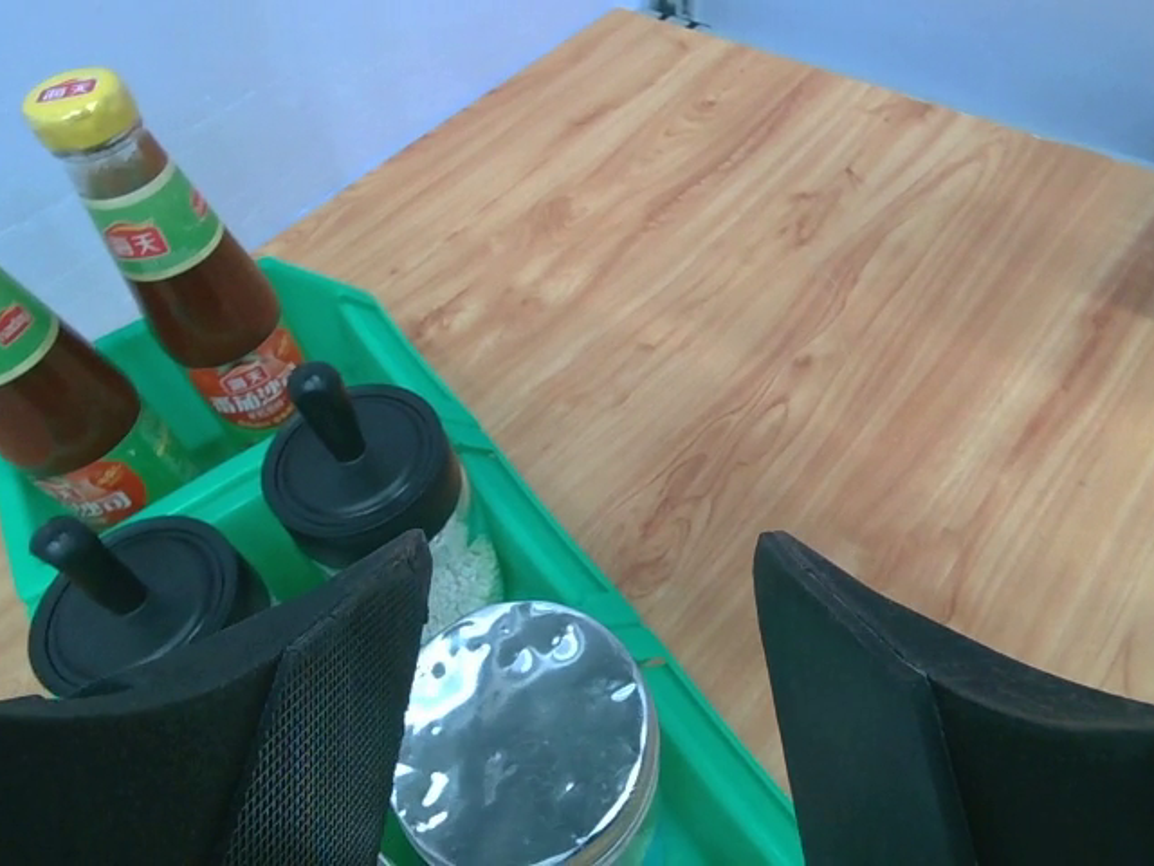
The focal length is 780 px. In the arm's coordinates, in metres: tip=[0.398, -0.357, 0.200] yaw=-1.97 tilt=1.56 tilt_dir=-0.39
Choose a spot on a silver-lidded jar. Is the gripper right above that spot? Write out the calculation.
Silver-lidded jar: at (529, 753)
Spot straight below the gripper: (605, 611)
Gap right in the image ≈ -0.014 m
Gap up in the image ≈ -0.030 m
Image right, in the arm's axes = (cos(yaw), sin(yaw)) = (cos(-1.97), sin(-1.97)) = (-0.389, -0.921)
Image up, in the arm's axes = (-sin(yaw), cos(yaw)) = (0.921, -0.389)
Move = gap right · image right + gap up · image up = -0.014 · (-0.389, -0.921) + (-0.030) · (0.921, -0.389) = (-0.022, 0.025) m
Goal = tip + move = (0.398, -0.357) + (-0.022, 0.025) = (0.376, -0.332) m
Length of the move = √((-0.022)² + 0.025²) = 0.033 m
Lined up (within 0.02 m)? 0.033 ≥ 0.02, so no
